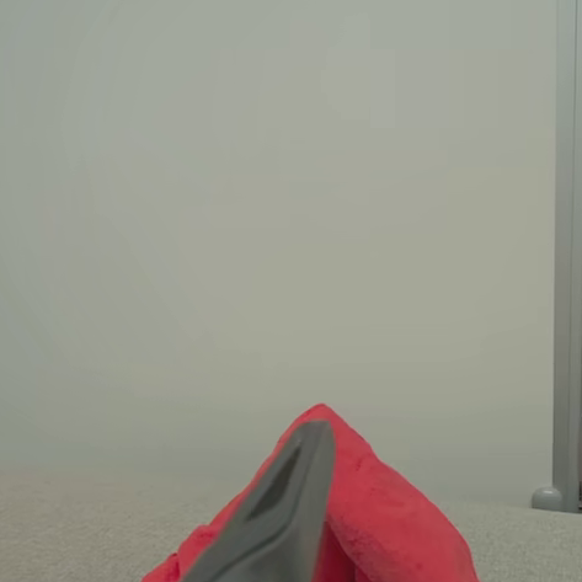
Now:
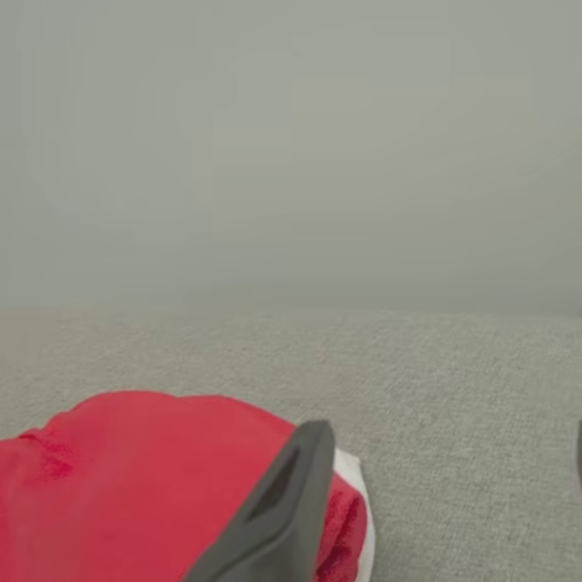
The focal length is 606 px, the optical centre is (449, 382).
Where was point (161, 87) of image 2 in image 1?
[196, 301]
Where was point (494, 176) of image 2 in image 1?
[462, 397]
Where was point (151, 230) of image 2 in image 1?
[150, 410]
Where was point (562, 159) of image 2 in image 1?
[516, 390]
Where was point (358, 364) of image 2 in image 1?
hidden
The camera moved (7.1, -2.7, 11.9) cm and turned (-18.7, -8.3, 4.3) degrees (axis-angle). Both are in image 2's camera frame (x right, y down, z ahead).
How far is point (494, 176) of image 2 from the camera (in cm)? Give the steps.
In image 1: (462, 397)
Lens distortion: small
Without the rotation = (462, 397) rotated by (18.7, 8.3, -4.3) degrees = (548, 187)
Shift in x = 548 - 494 = 54 px
Pixels from centre = 548 - 449 = 99 px
Depth = (focal length * move right - pixels from centre * move ahead) / shift = (606 * 7.1 - 99 * 11.9) / 54 = (4302.6 - 1178.1) / 54 = 3124.5 / 54 = 57.9 cm
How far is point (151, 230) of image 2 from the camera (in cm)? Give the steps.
In image 1: (150, 410)
Lens distortion: small
Without the rotation = (150, 410) rotated by (18.7, 8.3, -4.3) degrees = (241, 231)
Shift in x = 241 - 151 = 90 px
Pixels from centre = 241 - 449 = -208 px
Depth = (focal length * move right - pixels from centre * move ahead) / shift = (606 * 7.1 - (-208) * 11.9) / 90 = (4302.6 - (-2475.2)) / 90 = 6777.8 / 90 = 75.3 cm
